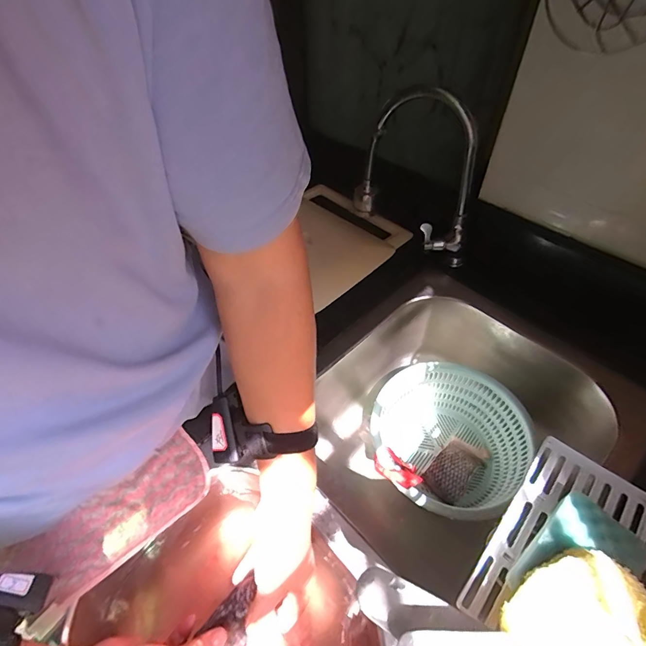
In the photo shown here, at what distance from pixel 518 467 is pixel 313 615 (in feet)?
1.252

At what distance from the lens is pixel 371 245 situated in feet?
2.549

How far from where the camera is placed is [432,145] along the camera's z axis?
28.06 inches

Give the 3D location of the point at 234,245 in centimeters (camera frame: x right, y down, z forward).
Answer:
(-6.3, -5.5, 27.3)

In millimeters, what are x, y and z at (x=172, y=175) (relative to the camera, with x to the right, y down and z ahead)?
(-92, -90, 235)

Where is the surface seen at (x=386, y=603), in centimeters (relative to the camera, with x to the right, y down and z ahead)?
(5.0, 22.2, 30.5)

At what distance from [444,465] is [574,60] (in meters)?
0.591

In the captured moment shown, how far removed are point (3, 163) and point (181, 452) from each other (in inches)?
16.14

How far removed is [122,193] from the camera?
0.233 meters

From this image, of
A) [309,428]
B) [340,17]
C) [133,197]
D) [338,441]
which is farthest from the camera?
[340,17]

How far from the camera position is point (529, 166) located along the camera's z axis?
0.715 m

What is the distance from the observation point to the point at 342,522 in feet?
1.481

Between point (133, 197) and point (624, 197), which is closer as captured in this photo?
point (133, 197)

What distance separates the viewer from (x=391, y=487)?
0.659 meters

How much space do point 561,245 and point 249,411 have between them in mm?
569

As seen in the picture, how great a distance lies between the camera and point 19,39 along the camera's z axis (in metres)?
0.162

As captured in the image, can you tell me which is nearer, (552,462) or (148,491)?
(552,462)

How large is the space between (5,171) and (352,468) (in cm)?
63.1

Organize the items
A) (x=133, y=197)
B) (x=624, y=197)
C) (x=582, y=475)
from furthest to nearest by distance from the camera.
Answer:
(x=624, y=197)
(x=582, y=475)
(x=133, y=197)

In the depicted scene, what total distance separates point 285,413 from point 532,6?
22.45 inches

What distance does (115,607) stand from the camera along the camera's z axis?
1.524ft

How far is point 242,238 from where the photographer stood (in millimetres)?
269
